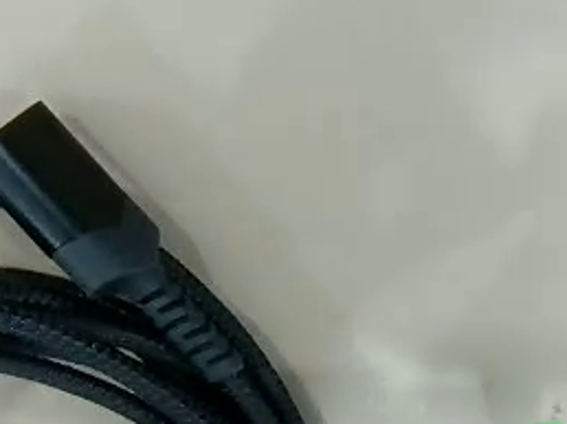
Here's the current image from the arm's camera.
| pixel <379, 172> camera distance | 5 inches |
| camera-to-pixel <196, 99> distance | 5 inches |
| depth to pixel <146, 218> | 5 inches |
| measured depth of pixel <82, 86> | 5 inches |
